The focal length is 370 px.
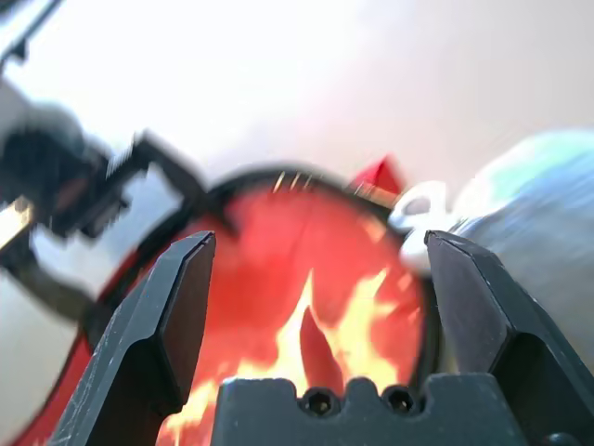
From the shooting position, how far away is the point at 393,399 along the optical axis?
6.2 cm

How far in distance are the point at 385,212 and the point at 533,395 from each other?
123mm

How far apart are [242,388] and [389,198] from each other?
15.0 centimetres

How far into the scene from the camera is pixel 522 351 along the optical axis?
76mm

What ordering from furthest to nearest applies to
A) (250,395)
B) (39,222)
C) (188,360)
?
(39,222) → (188,360) → (250,395)

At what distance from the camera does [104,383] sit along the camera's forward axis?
0.197 ft

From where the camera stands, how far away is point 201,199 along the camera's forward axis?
0.22 metres

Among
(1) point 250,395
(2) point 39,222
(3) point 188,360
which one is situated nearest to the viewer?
(1) point 250,395

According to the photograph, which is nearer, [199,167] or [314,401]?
[314,401]

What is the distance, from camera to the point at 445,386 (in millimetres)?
61

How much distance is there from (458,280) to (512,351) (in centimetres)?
2.7

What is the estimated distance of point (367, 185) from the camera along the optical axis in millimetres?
199

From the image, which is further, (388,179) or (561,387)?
(388,179)

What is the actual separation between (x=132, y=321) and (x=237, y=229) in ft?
0.47

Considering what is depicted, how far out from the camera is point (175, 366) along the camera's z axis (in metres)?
0.08

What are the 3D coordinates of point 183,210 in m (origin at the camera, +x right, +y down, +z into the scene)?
(-0.065, -0.008, 0.218)

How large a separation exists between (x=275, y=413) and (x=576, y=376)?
0.06 m

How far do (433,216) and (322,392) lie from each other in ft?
0.45

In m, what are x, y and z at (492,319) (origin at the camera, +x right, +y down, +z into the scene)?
(0.046, 0.022, 0.083)

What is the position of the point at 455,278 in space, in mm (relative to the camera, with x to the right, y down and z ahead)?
(47, 16, 104)

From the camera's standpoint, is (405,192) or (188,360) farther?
(405,192)

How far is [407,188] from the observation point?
0.629 ft

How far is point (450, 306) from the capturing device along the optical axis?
10.5 centimetres
